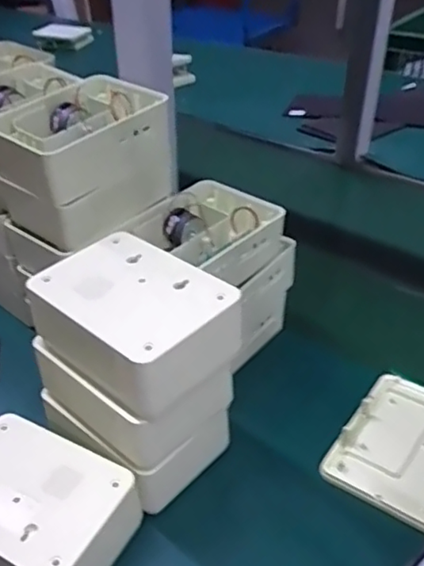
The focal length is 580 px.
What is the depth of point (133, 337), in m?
0.416
